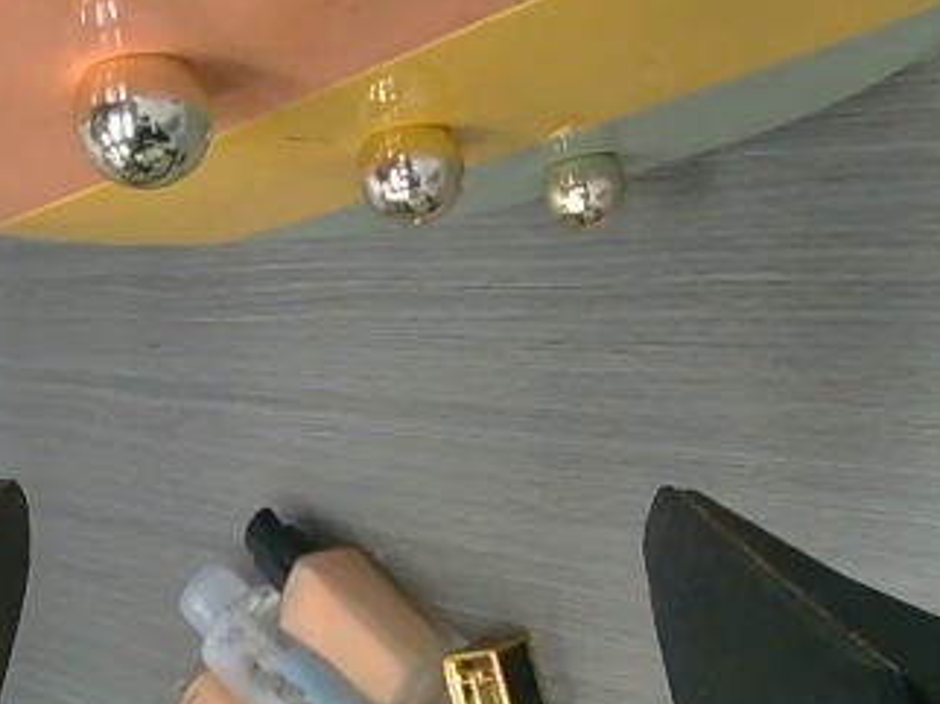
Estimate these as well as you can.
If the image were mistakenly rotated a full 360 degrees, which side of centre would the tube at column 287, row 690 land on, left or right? left
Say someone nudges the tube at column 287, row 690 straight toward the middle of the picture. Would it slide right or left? right
